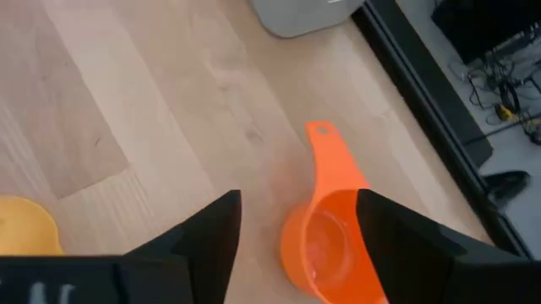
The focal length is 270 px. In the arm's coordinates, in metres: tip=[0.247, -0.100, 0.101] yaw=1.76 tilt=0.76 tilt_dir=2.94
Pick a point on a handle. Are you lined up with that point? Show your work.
Handle: pixel (339, 176)
Going straight down, the gripper lands at: (234, 222)
Gap right in the image ~ 0.064 m
Gap up in the image ~ 0.032 m
Image right, in the arm's axes = (cos(yaw), sin(yaw)) = (cos(1.76), sin(1.76)) = (-0.188, 0.982)
Image up, in the arm's axes = (-sin(yaw), cos(yaw)) = (-0.982, -0.188)
Move = gap right * image right + gap up * image up = 0.064 * (-0.188, 0.982) + 0.032 * (-0.982, -0.188) = (-0.043, 0.057) m
New position = tip + move = (0.247, -0.100) + (-0.043, 0.057) = (0.204, -0.043) m
Length of the move = sqrt((-0.043)**2 + 0.057**2) = 0.071 m
Lined up (within 0.02 m)? 0.071 >= 0.02, so no
